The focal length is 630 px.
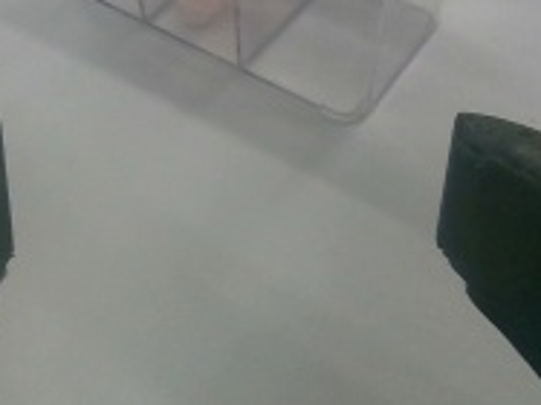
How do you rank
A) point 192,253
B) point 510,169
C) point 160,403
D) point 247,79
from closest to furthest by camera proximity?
point 510,169 → point 160,403 → point 192,253 → point 247,79

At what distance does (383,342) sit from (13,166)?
0.386 feet

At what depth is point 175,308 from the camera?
0.163 m

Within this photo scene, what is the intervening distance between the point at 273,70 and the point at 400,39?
3.8 cm

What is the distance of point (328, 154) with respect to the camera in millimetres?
189

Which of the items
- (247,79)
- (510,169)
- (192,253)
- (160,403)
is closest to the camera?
(510,169)

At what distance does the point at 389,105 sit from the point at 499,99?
33 millimetres

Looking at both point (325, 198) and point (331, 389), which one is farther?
point (325, 198)

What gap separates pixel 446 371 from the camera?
0.516 feet

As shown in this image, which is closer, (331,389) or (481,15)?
(331,389)

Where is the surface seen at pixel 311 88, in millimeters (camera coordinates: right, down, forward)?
(12, -35, 193)

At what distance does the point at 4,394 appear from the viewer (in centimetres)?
15.0

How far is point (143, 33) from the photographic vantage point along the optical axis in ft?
0.706

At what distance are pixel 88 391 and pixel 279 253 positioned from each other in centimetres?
6.0

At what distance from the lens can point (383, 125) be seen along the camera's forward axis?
19.5 centimetres

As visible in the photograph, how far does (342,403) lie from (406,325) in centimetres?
2.6

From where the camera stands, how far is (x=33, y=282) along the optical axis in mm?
165

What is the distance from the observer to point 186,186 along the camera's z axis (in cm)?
18.2

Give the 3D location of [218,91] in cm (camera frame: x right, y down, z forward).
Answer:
(-1.7, -3.6, 20.2)

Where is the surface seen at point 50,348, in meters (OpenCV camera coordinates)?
(-0.056, 0.037, 0.156)

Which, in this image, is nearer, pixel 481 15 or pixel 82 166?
pixel 82 166

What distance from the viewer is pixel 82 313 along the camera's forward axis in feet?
0.529

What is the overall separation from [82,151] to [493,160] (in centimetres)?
13.1
